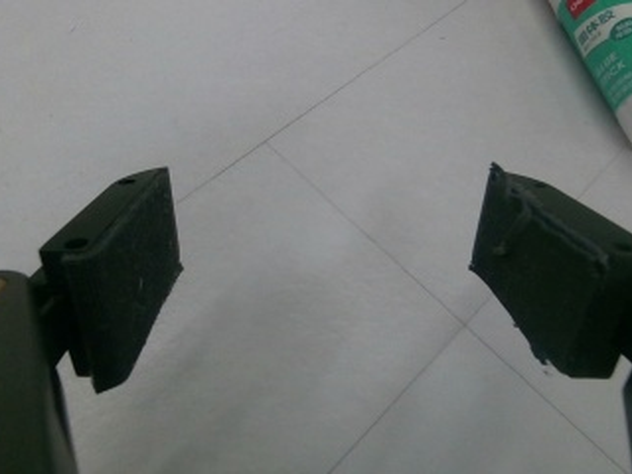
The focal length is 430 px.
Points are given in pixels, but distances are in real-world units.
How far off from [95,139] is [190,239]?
0.056 metres

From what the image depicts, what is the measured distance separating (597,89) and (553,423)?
0.135 m

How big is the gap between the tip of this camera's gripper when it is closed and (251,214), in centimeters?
4.2

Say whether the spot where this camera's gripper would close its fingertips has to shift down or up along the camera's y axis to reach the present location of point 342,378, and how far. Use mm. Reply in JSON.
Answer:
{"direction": "down", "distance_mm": 45}

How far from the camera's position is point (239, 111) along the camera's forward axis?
0.163 metres

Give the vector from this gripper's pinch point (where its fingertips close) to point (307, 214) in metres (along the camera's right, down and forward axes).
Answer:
(-0.003, -0.003, 0.037)

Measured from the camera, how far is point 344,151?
158mm

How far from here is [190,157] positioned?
0.152m

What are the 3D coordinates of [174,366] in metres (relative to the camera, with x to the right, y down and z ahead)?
(-0.040, 0.037, 0.120)

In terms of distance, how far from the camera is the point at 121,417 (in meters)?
0.113

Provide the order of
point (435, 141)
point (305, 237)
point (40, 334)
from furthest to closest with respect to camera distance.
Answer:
point (435, 141)
point (305, 237)
point (40, 334)

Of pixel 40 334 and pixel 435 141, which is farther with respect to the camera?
pixel 435 141

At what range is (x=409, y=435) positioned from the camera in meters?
0.117

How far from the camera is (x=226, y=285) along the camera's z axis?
0.434 feet

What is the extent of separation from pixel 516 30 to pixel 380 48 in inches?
2.48

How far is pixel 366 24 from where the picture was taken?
188 mm

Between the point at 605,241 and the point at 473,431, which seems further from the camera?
the point at 473,431

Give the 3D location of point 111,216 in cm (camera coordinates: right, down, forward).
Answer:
(-3.8, -0.4, 7.9)

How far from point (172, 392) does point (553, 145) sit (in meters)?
0.158

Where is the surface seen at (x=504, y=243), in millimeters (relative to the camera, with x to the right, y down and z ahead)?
(41, 2, 95)

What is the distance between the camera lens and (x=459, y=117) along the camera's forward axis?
16.8 centimetres

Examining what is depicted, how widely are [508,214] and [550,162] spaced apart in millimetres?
83

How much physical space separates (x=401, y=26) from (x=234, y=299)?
0.140m

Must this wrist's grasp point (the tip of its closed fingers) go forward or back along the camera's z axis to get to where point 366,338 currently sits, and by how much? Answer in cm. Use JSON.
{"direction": "forward", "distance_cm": 2.0}

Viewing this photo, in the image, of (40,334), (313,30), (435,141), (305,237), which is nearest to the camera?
(40,334)

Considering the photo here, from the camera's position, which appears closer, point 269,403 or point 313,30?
point 269,403

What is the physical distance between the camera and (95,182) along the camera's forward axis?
14.5cm
